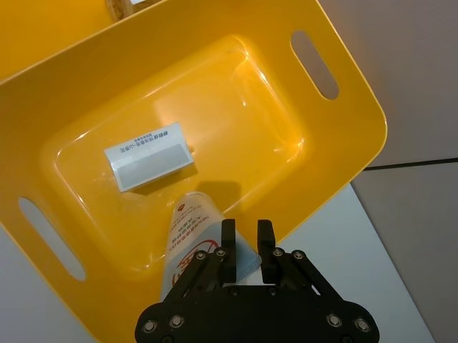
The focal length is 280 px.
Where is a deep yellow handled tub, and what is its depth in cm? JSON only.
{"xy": [213, 67], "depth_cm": 34.1}
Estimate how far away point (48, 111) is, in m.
0.240
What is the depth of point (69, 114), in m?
0.267
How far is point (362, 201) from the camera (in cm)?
38.0
